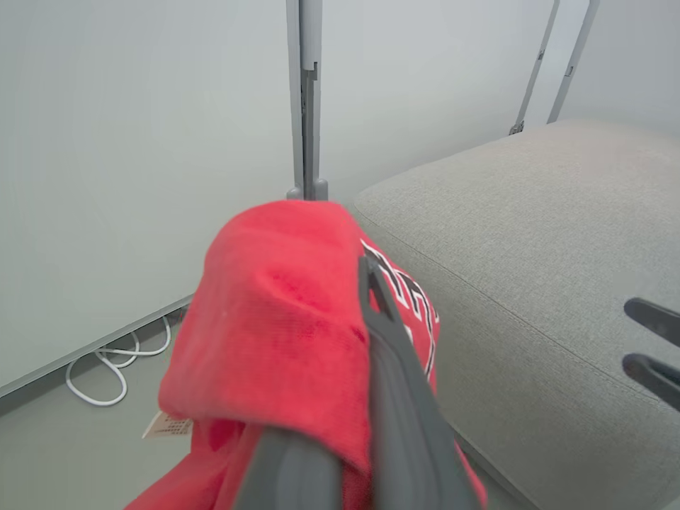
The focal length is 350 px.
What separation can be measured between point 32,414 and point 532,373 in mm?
804

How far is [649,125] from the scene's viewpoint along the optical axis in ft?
3.373

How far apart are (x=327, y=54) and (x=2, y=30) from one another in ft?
1.588

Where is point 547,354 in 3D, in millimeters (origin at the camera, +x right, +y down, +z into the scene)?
(216, 104, 344)

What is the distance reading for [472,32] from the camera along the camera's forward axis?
0.909 metres

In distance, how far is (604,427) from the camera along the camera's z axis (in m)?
0.308

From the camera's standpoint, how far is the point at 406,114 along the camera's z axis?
916 mm

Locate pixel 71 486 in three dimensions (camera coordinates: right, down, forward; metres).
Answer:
(-0.408, 0.352, 0.535)

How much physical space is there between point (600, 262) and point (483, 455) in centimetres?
29.3

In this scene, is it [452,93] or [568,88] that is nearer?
[452,93]

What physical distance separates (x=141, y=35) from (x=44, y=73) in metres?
0.130

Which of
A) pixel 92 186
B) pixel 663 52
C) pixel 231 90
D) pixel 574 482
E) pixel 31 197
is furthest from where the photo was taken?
pixel 663 52

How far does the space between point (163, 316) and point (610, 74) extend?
5.064 ft

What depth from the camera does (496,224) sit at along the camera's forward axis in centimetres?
46.2

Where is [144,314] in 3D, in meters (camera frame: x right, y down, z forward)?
(-0.381, 0.117, 0.697)

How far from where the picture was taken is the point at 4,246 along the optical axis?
494 millimetres

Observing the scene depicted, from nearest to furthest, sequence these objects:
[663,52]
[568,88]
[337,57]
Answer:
[337,57] → [663,52] → [568,88]

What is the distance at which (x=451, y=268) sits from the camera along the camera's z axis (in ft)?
1.408

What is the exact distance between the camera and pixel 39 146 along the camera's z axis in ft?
1.520

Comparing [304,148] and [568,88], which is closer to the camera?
[304,148]

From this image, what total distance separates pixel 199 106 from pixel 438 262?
460mm

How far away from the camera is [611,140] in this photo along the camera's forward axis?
29.05 inches

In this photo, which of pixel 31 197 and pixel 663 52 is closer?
pixel 31 197
